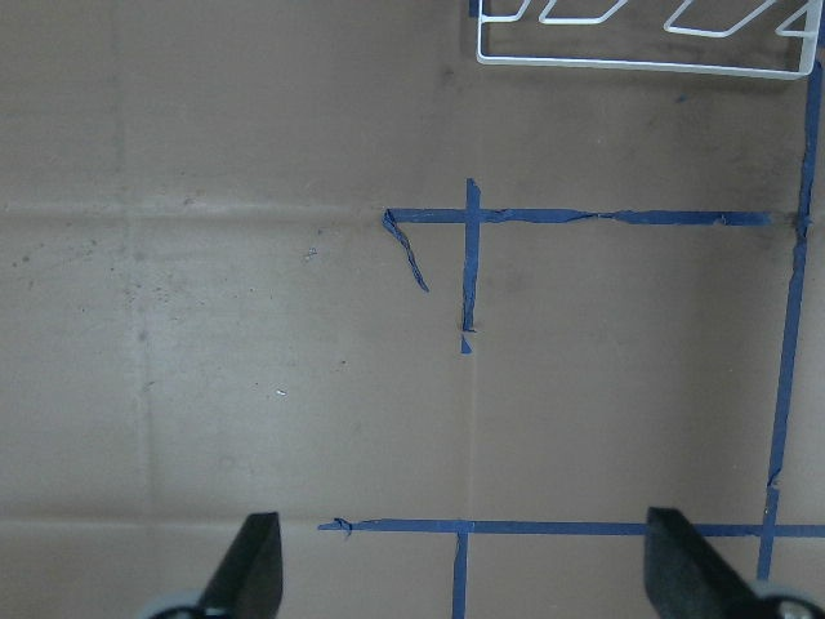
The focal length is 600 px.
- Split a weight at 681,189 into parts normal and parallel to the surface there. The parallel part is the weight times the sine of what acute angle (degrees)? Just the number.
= 0
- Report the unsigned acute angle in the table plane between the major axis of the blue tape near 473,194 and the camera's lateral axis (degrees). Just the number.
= 88
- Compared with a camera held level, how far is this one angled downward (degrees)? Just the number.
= 81
